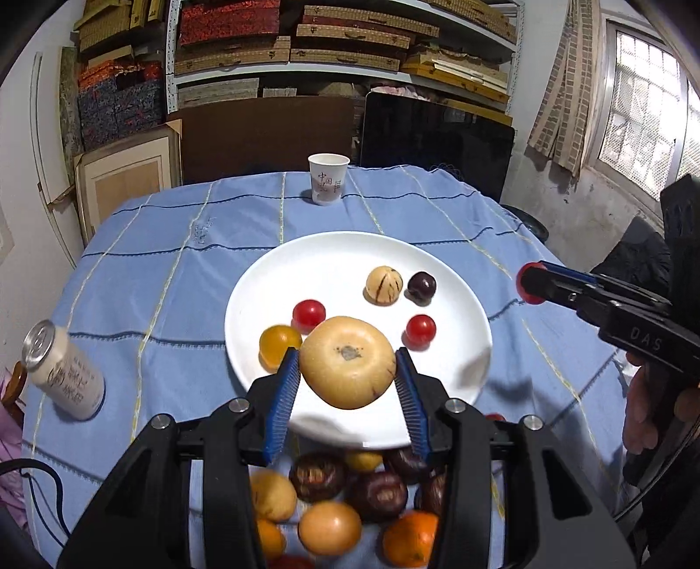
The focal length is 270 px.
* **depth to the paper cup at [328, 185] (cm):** 44
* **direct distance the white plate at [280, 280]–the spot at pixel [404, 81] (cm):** 135
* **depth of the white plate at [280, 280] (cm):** 29
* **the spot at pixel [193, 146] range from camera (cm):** 97
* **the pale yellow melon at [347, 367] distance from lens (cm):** 11
